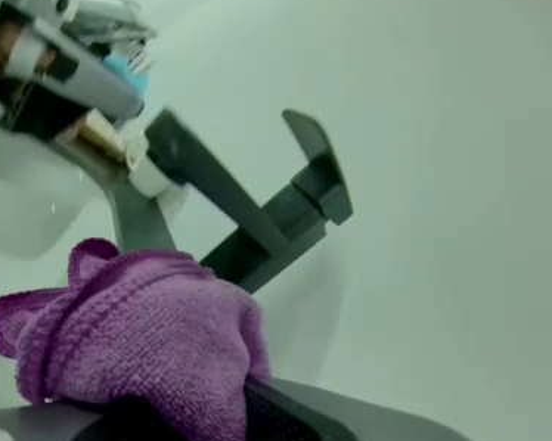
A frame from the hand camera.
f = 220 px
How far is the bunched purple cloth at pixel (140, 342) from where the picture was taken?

~5.1 cm

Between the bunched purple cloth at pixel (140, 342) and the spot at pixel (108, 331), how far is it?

~1.1 cm

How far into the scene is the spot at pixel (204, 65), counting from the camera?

~57.1 cm

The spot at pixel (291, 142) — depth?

~30.2 cm

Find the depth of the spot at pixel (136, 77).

~71.2 cm

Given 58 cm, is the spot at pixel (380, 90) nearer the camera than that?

yes

